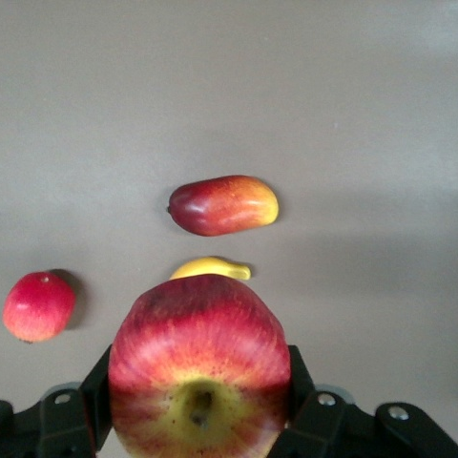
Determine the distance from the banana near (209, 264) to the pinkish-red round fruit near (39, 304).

19.5 cm

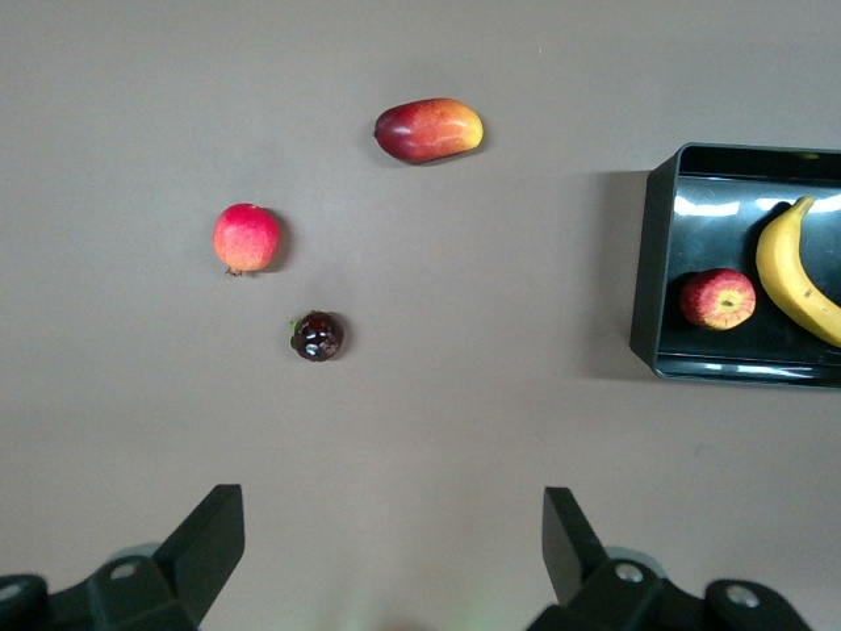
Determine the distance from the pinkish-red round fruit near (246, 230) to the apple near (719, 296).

53.2 cm

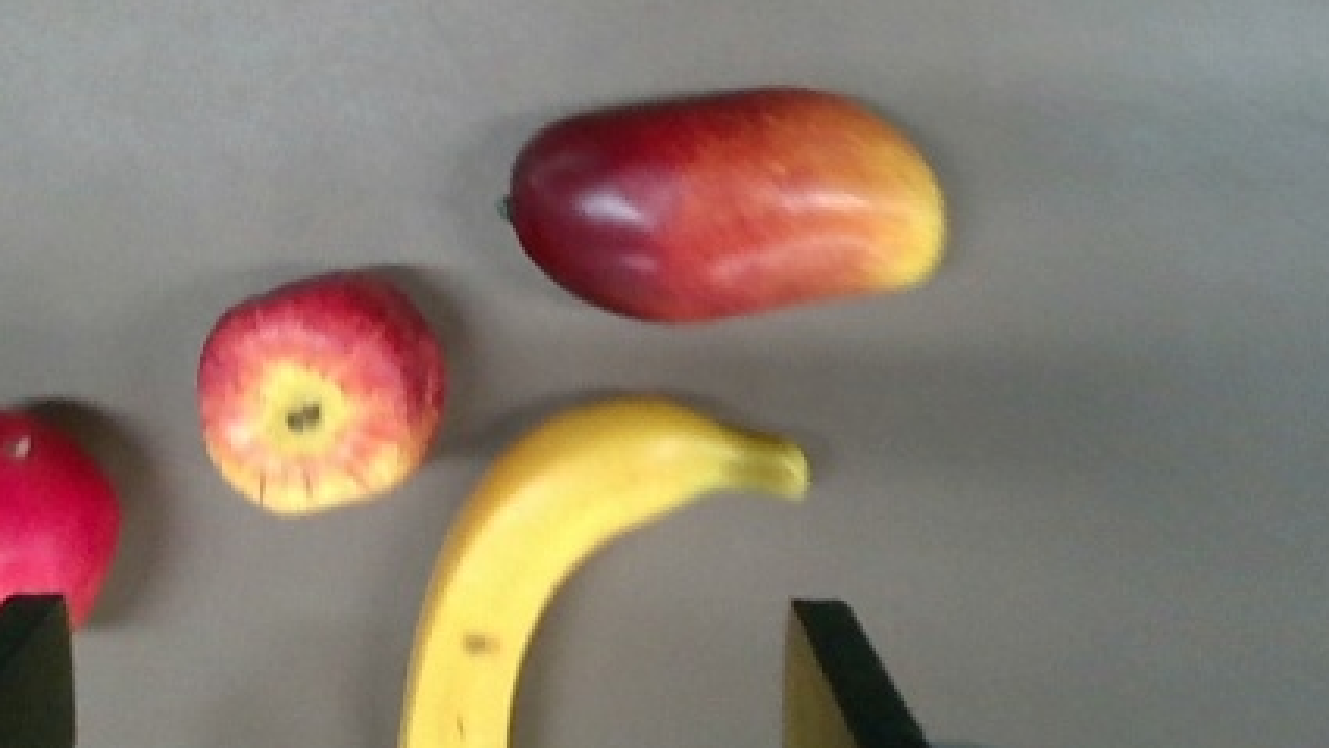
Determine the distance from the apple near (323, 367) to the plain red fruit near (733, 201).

12.0 cm

